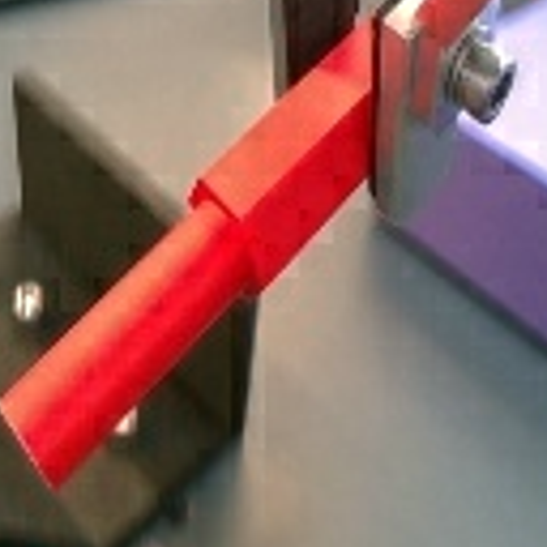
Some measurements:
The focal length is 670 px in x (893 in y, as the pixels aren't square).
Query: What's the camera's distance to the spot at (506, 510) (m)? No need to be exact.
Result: Around 0.21 m.
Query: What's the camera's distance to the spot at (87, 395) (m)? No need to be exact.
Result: Around 0.13 m.
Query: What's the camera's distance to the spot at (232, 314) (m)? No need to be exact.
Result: Around 0.19 m.
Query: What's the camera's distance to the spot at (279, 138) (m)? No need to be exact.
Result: Around 0.13 m.
